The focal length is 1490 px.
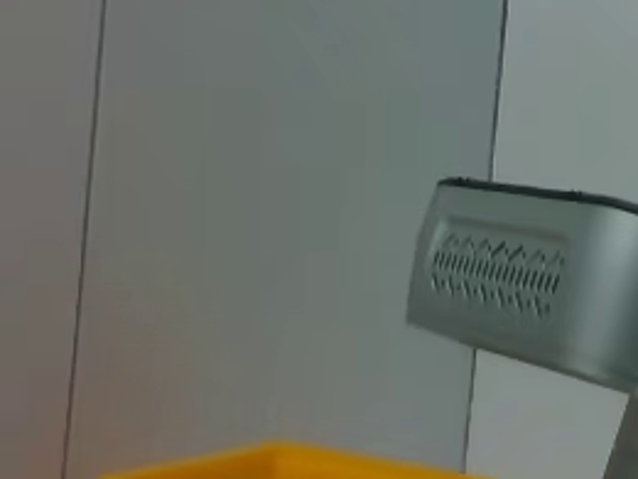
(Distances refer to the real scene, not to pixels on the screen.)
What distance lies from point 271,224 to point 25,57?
20.5 centimetres

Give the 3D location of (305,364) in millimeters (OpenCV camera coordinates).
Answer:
(-8, 72, 856)

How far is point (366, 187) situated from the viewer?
895 mm

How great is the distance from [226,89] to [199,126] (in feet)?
0.091

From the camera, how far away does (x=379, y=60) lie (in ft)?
2.928

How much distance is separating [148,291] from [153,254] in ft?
0.059

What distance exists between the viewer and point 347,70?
0.865 metres

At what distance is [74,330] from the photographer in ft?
2.278

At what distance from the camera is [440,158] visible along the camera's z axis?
0.967 metres

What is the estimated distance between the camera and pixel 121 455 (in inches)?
28.72

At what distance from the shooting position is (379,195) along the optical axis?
906mm

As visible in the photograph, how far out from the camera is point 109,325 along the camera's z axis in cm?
71.3

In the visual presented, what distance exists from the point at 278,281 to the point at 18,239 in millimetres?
199

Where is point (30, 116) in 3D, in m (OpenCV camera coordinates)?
(-0.125, -0.053, 0.657)

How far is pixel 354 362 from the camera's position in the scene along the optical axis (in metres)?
0.899

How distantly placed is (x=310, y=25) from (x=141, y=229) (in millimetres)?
174

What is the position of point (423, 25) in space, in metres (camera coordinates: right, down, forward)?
(0.065, -0.134, 0.934)

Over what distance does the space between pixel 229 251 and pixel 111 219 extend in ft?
0.312
